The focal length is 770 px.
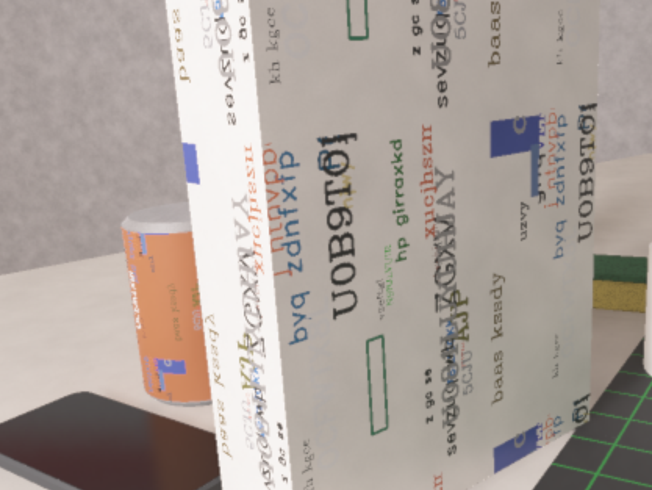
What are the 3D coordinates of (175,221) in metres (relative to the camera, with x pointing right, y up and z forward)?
(-0.082, 0.013, 0.436)

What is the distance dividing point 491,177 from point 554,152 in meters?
0.043

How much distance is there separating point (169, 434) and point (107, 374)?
12.7 cm

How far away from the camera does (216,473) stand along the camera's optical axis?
0.364m

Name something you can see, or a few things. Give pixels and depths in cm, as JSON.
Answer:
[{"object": "box", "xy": [383, 144], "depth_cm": 28.4}, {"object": "phone", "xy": [108, 457], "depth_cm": 38.8}]

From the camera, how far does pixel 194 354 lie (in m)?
0.446

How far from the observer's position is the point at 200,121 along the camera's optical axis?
0.926 feet

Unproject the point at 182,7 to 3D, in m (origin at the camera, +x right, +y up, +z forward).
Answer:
(-0.050, 0.083, 0.277)

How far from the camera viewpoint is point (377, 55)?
27.6 cm

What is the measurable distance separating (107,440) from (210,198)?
0.595 feet

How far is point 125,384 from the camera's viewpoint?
50.0cm

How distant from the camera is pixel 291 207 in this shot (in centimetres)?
26.4

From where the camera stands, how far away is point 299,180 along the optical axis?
264mm

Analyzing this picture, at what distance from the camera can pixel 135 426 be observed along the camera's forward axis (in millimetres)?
420
